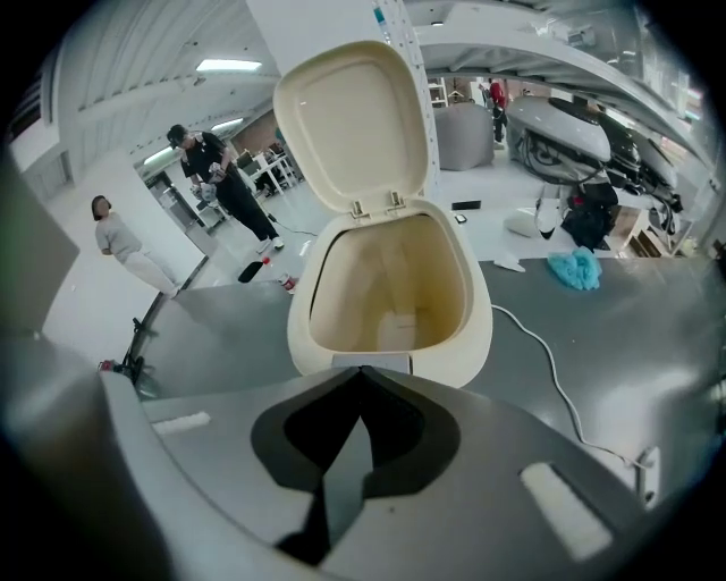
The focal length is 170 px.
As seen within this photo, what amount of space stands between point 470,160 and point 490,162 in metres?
0.090

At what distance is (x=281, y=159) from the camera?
3.349 meters

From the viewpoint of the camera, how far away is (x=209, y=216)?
3.954m

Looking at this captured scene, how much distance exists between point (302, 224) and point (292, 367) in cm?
187.6

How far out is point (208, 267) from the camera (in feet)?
7.976

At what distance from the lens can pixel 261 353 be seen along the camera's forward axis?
0.595 meters

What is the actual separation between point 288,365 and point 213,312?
31.56 inches

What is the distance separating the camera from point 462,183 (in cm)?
40.8

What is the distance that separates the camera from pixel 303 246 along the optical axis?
5.341ft

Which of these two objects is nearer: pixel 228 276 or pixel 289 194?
pixel 228 276

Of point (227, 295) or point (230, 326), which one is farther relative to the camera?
point (227, 295)

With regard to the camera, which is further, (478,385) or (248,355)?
(248,355)

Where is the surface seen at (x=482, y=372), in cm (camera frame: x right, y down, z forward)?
(30.7, 22.8, 36.1)

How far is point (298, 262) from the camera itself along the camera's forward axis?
146.1cm

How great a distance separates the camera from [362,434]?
0.360 m

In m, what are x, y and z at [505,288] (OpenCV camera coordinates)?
(0.461, 0.013, 0.464)

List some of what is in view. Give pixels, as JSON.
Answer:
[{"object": "lid", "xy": [352, 124]}, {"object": "bin", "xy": [478, 322]}]

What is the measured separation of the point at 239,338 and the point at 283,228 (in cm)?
182.3
